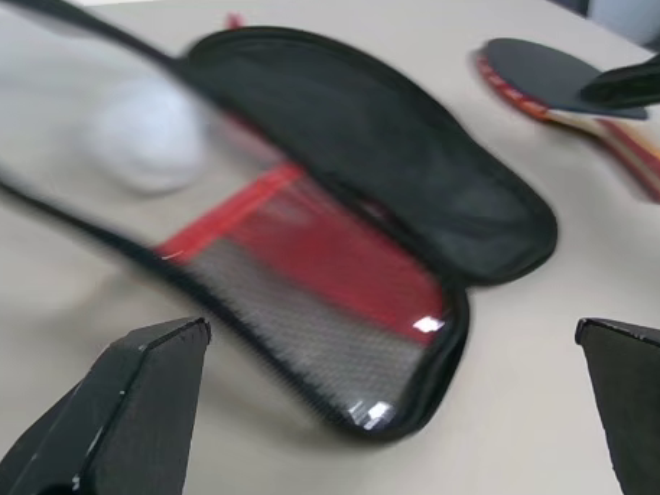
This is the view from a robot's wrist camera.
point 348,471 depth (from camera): 0.196 metres
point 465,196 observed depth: 0.334 metres
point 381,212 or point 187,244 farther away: point 381,212
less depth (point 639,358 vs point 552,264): point 639,358
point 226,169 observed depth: 0.302 metres
